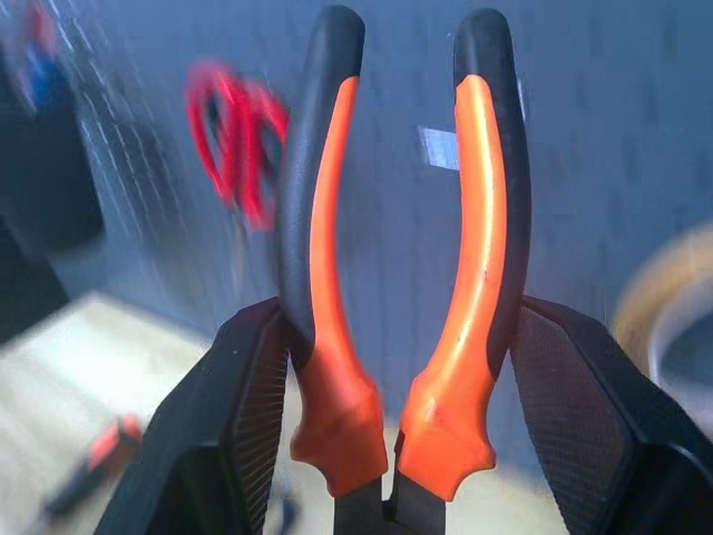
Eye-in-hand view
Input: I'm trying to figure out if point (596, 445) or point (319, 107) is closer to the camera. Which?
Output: Point (596, 445).
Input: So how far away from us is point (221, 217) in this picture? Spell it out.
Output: Thirty-four centimetres.
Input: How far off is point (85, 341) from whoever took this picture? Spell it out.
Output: Forty-nine centimetres.
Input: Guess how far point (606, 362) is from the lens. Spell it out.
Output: Seven centimetres.
